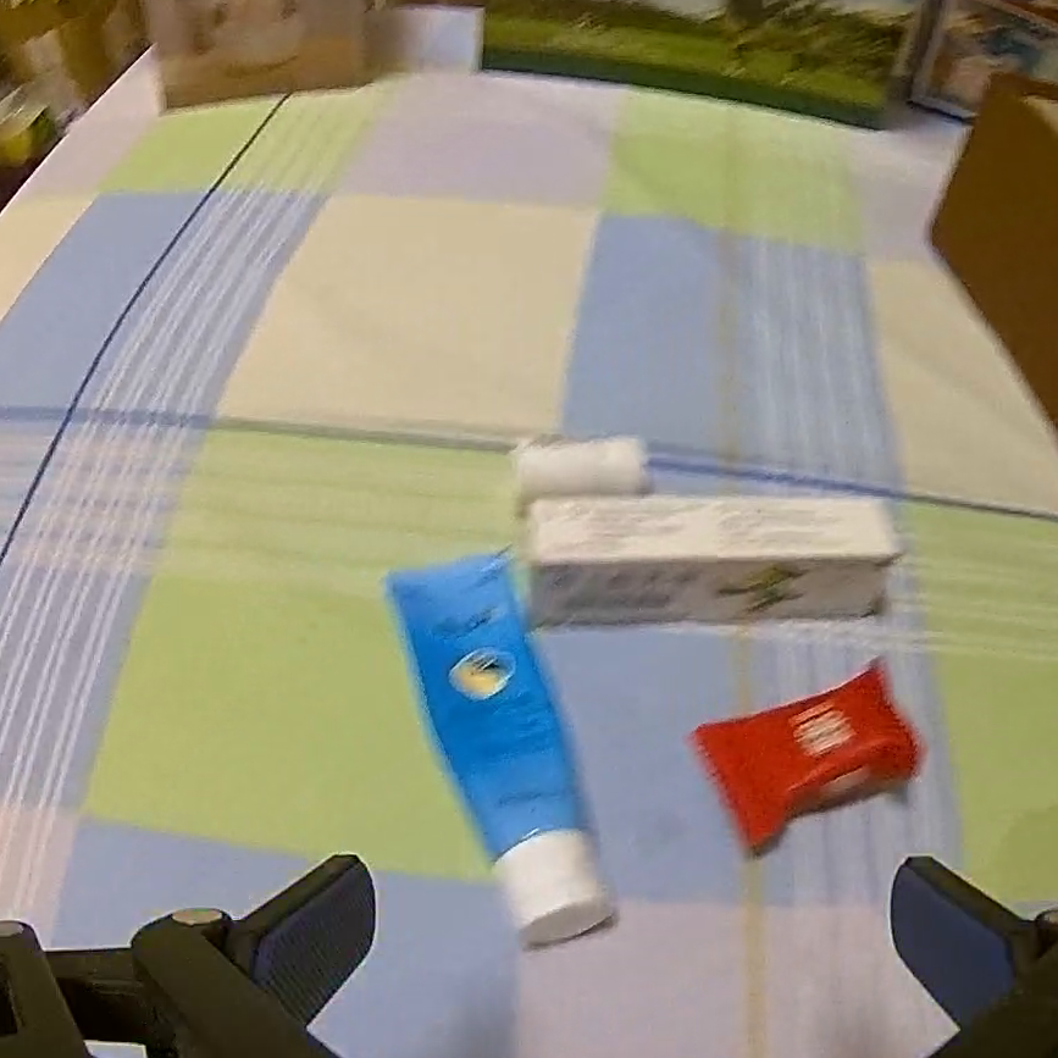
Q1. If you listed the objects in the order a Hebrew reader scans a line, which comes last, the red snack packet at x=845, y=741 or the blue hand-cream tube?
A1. the blue hand-cream tube

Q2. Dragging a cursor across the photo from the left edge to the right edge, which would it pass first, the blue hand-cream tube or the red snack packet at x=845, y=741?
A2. the blue hand-cream tube

